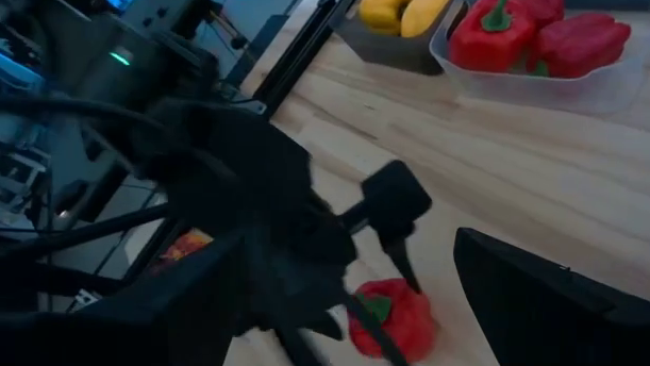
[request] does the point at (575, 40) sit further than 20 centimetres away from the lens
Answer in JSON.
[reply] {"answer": true}
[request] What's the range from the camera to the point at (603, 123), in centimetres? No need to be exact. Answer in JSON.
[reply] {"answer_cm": 34}
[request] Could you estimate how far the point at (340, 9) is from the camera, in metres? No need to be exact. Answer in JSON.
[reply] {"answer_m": 0.56}
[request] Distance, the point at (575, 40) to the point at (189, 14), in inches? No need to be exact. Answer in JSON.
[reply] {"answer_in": 33}
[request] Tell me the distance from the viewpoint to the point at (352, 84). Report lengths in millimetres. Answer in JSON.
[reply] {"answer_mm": 574}
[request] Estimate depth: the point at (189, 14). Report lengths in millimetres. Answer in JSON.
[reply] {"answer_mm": 870}
